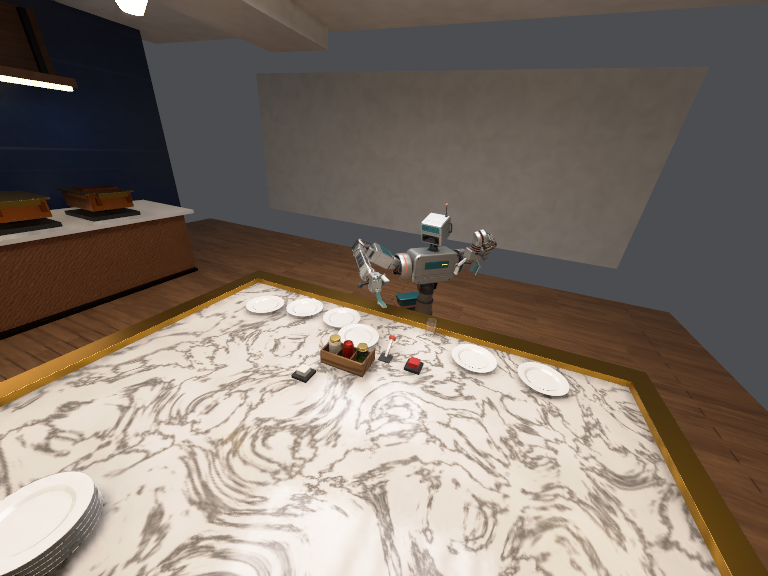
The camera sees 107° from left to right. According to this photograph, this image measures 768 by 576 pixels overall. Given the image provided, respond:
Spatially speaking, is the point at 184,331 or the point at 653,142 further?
the point at 653,142

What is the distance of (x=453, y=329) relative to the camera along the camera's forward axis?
1.92 metres

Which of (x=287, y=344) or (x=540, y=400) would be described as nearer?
(x=540, y=400)

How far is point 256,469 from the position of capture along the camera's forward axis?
1.06 metres

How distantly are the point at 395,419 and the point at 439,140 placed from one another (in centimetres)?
684.7

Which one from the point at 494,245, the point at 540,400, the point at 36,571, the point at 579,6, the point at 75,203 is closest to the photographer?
the point at 36,571

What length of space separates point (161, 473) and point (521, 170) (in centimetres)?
725.7

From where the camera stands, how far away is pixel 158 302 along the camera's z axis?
3.77 metres

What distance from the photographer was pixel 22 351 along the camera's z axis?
2.80m

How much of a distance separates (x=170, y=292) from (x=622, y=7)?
6262 millimetres

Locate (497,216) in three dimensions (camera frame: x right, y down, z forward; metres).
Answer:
(2.697, -1.699, 6.829)

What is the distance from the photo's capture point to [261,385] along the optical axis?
141.7cm

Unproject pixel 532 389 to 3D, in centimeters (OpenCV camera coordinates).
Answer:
(78.6, 53.8, 152.2)

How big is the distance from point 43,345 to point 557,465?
4.48 metres

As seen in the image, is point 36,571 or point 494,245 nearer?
point 36,571

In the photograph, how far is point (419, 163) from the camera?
705.4 cm

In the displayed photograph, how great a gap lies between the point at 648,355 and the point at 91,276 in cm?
684.7

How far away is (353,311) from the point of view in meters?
2.08

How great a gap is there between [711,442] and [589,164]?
527.9 centimetres

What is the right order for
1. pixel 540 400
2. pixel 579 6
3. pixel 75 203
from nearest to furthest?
pixel 540 400
pixel 579 6
pixel 75 203

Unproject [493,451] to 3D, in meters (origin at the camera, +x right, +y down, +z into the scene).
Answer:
(0.452, 0.675, 1.186)

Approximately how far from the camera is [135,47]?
4.72 meters

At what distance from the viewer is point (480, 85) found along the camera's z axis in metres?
6.00
